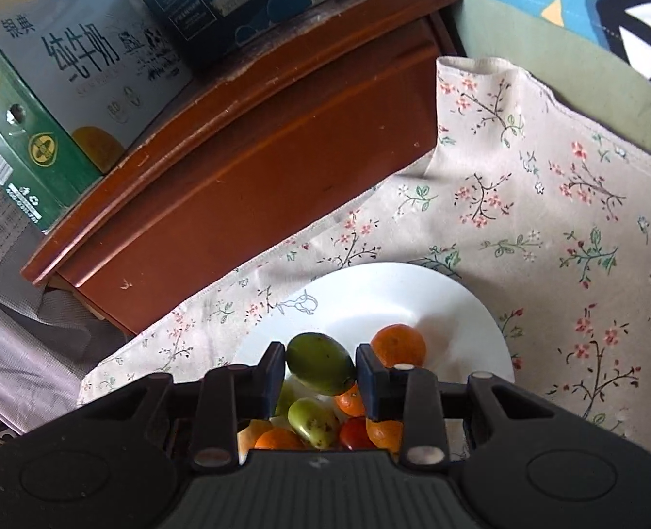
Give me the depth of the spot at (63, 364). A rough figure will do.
46 centimetres.

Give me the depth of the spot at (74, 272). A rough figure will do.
31 centimetres.

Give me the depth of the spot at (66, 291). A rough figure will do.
49 centimetres.

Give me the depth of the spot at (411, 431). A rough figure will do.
7 centimetres.

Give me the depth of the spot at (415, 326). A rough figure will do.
22 centimetres.

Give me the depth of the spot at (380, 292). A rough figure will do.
25 centimetres.

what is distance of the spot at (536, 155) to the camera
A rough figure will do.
21 centimetres.

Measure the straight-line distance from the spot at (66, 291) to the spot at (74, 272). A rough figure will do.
25 centimetres.

